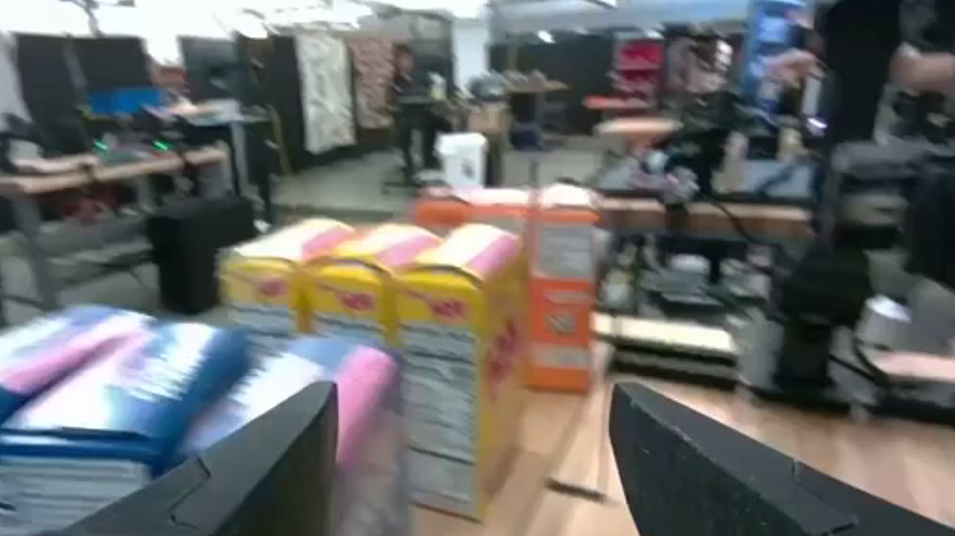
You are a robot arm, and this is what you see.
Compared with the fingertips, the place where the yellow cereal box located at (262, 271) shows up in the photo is higher.
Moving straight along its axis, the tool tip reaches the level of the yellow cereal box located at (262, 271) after 0.182 m.
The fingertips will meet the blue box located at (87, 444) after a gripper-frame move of 0.095 m to the left, 0.029 m down and 0.033 m forward.
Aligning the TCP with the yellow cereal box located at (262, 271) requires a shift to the left.
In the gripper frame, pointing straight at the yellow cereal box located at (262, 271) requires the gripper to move down.
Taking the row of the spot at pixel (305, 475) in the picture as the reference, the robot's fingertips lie above it.
